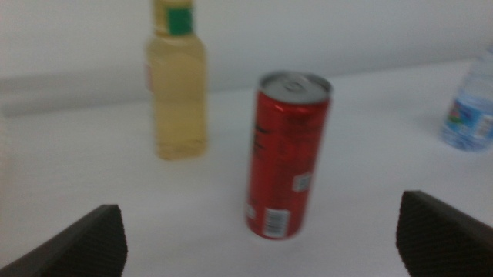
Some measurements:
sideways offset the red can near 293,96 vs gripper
29 mm right

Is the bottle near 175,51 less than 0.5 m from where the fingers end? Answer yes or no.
yes

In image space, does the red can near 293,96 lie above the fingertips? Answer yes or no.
yes

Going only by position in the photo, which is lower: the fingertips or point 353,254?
point 353,254

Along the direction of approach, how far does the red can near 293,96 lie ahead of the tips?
141 mm

